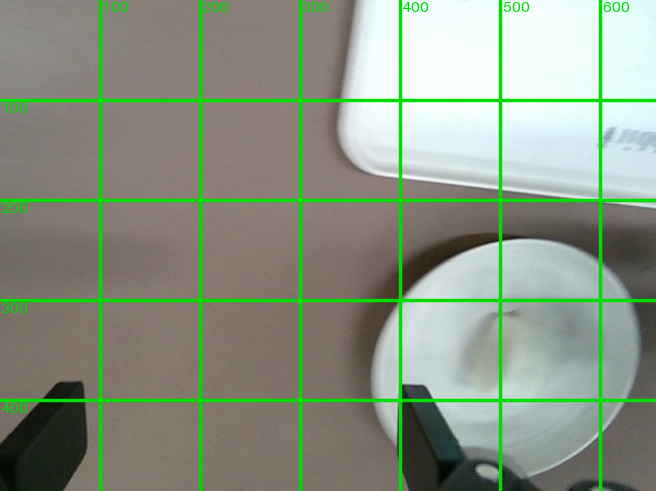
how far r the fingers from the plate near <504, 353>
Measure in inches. The plate near <504, 353> is located 12.0 inches from the end effector's fingertips.
